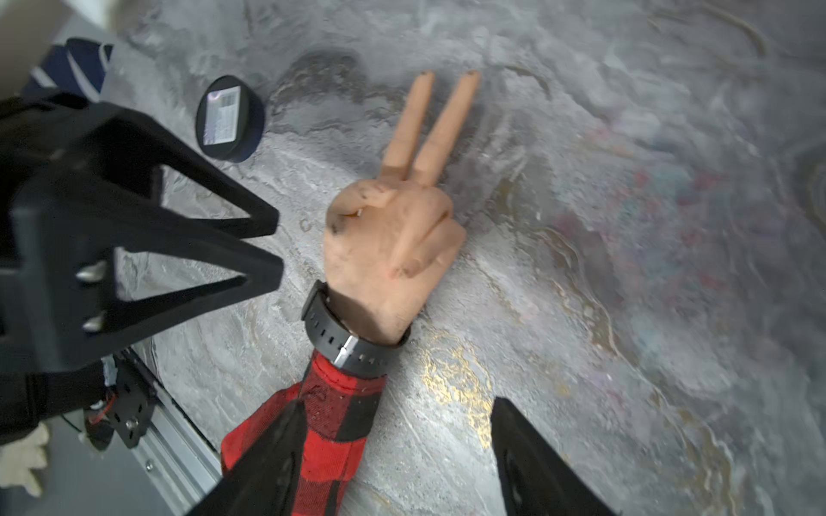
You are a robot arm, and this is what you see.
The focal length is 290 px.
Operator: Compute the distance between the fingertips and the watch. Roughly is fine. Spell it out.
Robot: three inches
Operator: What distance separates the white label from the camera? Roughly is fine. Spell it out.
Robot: twelve inches
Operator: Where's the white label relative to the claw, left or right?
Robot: left
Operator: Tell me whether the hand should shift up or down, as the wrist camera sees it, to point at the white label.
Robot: up
